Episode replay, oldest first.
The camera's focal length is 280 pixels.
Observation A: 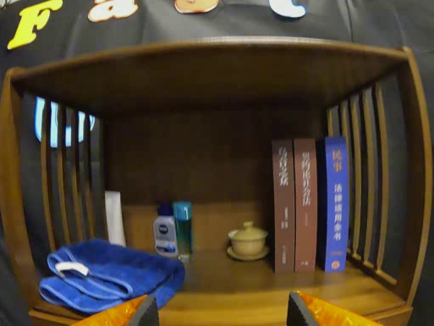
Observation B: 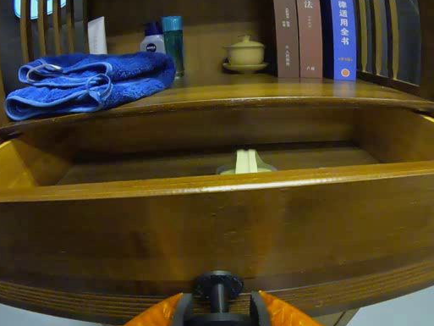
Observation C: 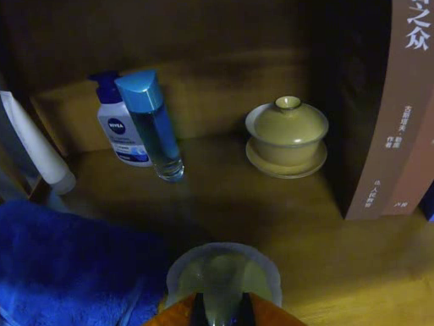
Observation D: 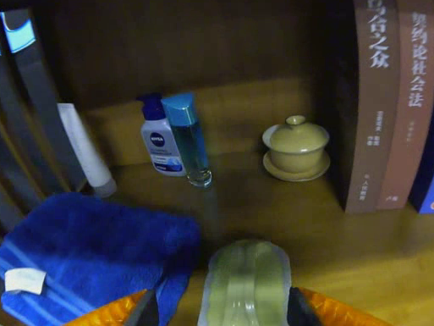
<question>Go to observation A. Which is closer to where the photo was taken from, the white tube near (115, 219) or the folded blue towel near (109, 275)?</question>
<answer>The folded blue towel</answer>
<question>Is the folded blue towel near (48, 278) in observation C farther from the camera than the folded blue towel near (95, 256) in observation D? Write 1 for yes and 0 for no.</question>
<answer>0</answer>
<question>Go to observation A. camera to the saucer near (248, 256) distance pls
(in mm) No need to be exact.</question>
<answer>509 millimetres</answer>
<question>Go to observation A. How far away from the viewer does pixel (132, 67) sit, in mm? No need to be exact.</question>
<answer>327 millimetres</answer>
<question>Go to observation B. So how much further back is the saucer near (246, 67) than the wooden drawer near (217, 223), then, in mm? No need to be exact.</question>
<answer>337 millimetres</answer>
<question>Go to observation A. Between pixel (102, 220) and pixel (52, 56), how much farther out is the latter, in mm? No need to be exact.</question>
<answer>406 millimetres</answer>
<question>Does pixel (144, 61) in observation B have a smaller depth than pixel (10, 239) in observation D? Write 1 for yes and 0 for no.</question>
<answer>0</answer>
